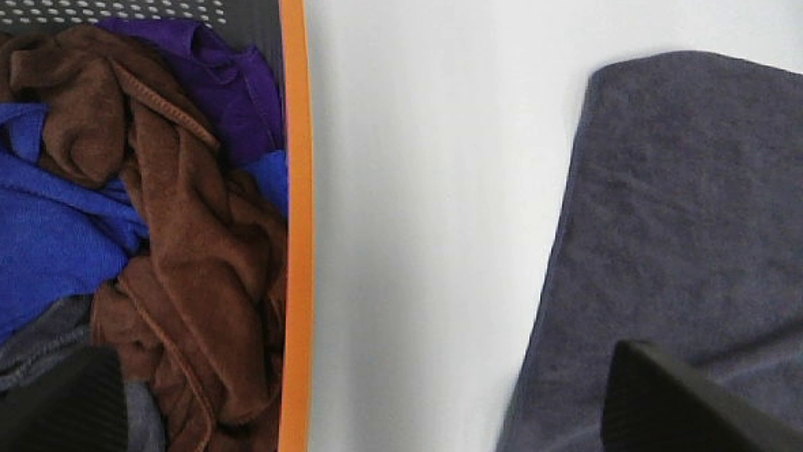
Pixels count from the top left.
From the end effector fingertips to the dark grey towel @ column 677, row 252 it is 40.8 cm.
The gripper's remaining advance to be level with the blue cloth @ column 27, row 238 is 23.6 cm.
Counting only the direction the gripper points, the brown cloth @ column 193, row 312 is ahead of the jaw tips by 21.0 cm.
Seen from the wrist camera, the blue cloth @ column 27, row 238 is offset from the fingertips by 17.7 cm left.
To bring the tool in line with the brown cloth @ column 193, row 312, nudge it left.
